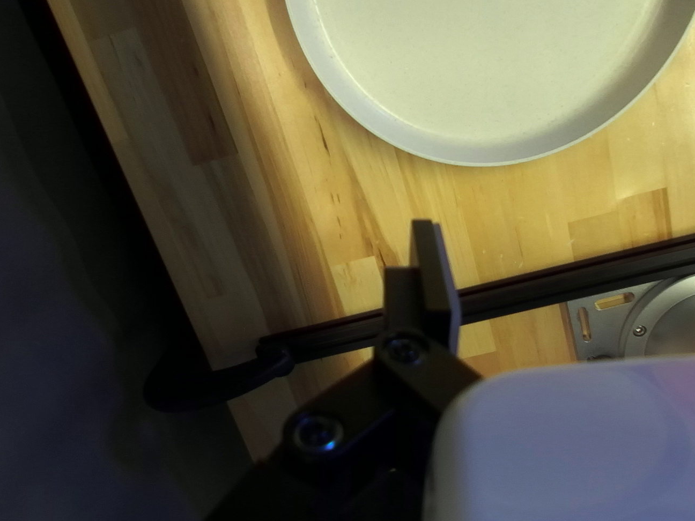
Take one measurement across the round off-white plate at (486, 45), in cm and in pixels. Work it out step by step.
Physical size ≈ 22.4 cm
Opposite edges: (305, 53), (672, 53)
Size in the image = 672 - 305 = 367 px
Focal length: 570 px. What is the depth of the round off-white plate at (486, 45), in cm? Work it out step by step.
Distance from the camera = focal length × physical size / size in the image = 570 × 22.4 / 367 = 34.8 cm
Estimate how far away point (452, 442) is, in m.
0.07
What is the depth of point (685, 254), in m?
0.41
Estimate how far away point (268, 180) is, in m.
0.40
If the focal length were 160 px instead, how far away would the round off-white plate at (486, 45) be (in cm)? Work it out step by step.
Distance from the camera = focal length × physical size / size in the image = 160 × 22.4 / 367 = 9.8 cm
